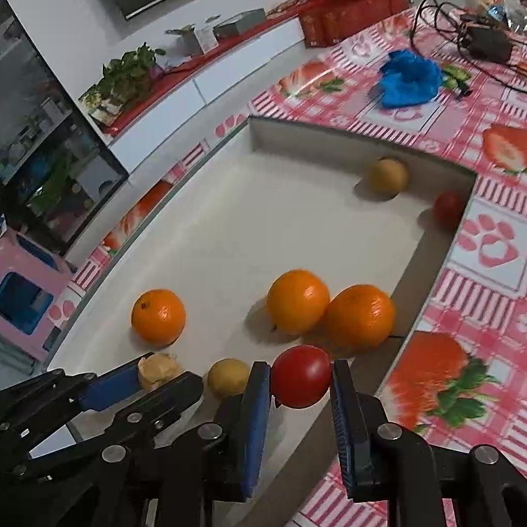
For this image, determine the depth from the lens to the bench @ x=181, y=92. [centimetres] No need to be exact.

~129 cm.

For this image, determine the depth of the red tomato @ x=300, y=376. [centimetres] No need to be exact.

~11 cm.

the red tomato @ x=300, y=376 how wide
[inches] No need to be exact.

~1 in.

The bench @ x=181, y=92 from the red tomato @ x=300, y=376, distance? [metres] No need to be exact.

~1.65 m.

